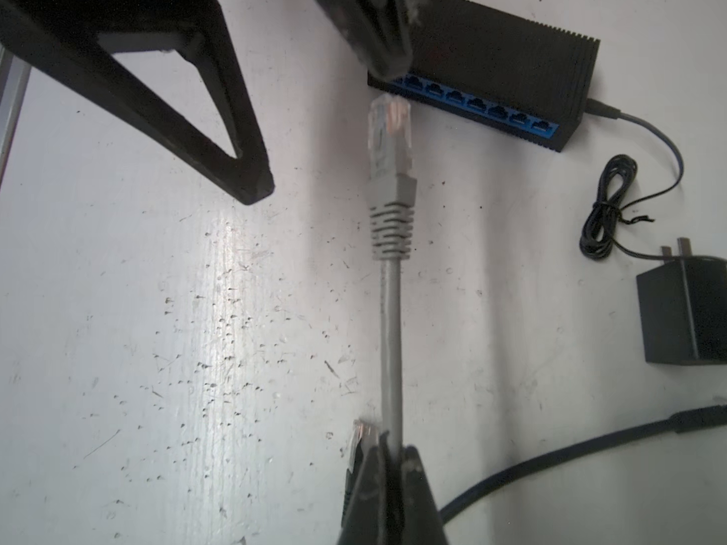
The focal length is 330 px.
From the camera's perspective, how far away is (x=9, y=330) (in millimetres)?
208

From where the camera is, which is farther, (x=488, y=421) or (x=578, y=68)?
(x=578, y=68)

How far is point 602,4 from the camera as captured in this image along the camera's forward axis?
0.247m

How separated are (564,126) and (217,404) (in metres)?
0.253

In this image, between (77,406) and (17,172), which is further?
(17,172)

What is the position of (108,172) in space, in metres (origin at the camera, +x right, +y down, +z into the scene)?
(-0.163, -0.061, 0.232)

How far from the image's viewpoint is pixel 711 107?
0.218 metres

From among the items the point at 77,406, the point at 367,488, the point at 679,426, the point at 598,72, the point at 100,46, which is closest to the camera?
the point at 367,488

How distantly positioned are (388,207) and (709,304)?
17.9 centimetres

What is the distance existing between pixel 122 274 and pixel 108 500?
111 millimetres

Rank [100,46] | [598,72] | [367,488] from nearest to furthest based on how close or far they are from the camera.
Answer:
[367,488] → [100,46] → [598,72]

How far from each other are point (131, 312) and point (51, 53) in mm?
139

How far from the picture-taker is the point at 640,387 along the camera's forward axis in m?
0.175

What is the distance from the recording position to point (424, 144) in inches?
8.79

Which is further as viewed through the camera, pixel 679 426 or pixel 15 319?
pixel 15 319

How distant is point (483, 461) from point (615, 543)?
2.89 inches

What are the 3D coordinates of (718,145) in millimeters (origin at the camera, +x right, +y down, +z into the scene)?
(247, -83, 210)

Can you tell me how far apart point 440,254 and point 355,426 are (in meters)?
0.104

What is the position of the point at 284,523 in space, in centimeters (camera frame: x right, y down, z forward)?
(-3.8, 11.7, 17.2)

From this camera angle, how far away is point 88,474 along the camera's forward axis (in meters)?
0.185

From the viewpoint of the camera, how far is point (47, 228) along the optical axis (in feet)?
0.734

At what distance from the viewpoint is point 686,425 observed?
0.160 meters

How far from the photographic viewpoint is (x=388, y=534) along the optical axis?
80mm
